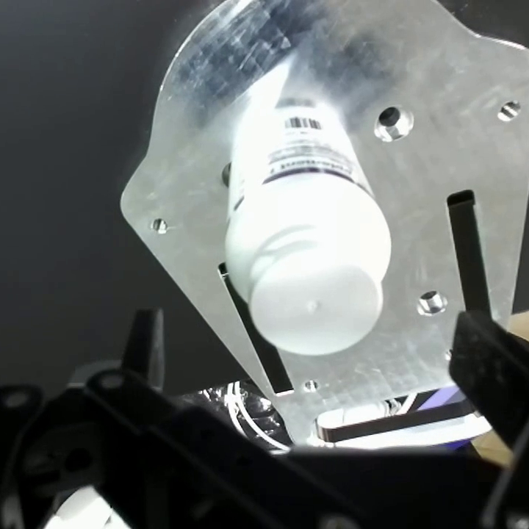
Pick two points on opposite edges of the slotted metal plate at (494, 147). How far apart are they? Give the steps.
Actual size ≈ 19.1 cm
Edges: (125, 186), (521, 245)
Size in pixels = √((521 − 125)² + (245 − 186)²) = 400 px
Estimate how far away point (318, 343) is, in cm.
16.4
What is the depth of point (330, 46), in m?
0.22
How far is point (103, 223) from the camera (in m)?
0.29
